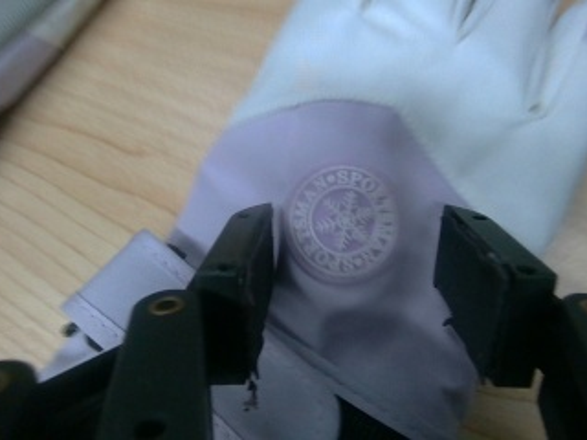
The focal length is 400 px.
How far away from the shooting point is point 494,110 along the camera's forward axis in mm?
117

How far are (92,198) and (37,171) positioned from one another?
3.0 centimetres

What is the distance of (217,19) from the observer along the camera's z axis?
179 mm

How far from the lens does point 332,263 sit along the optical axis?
0.098m

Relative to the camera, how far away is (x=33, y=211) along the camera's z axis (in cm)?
16.0

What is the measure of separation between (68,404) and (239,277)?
3.2cm

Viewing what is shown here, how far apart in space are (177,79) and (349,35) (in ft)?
0.246

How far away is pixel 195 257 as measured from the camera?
0.119 meters

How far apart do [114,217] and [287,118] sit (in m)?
0.078

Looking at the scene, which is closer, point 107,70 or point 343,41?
point 343,41

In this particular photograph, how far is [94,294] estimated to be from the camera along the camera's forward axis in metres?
0.100

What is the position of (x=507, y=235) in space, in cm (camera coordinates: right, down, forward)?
(4.4, 0.3, 8.0)

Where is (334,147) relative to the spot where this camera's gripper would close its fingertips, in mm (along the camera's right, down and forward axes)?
(-4, -26, -1)

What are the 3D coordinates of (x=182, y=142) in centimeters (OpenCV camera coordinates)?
(-4.3, -3.1, 16.0)

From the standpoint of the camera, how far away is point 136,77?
0.572ft

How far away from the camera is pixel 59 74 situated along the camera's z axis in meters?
0.182

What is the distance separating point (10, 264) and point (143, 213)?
5.3 cm

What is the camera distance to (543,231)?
0.106 metres

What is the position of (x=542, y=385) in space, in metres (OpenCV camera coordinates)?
(0.044, 0.030, 0.068)

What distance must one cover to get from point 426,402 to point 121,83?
0.168 metres

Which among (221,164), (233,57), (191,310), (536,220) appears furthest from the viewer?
(233,57)

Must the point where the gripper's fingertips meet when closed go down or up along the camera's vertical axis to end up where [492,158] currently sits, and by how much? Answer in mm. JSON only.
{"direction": "up", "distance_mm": 24}

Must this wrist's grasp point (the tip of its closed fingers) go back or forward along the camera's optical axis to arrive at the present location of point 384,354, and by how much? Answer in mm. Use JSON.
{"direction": "back", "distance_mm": 17}

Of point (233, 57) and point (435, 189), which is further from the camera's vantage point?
point (233, 57)

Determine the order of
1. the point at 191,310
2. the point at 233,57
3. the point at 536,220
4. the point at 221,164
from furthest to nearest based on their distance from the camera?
1. the point at 233,57
2. the point at 221,164
3. the point at 536,220
4. the point at 191,310

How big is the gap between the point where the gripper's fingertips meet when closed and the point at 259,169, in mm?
34

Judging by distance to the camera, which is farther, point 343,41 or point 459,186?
point 343,41
